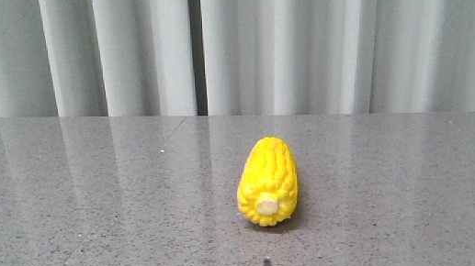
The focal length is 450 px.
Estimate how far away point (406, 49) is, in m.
0.728
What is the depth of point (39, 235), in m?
0.370
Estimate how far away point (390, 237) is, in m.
0.355
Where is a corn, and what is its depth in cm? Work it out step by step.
Position in the image: (268, 182)
Edge pixels: (239, 182), (299, 182)
Apparent size = 299 − 239 = 60 px
Actual size ≈ 5.0 cm
Depth = focal length × actual size / apparent size = 450 × 5.0 / 60 = 37.5 cm
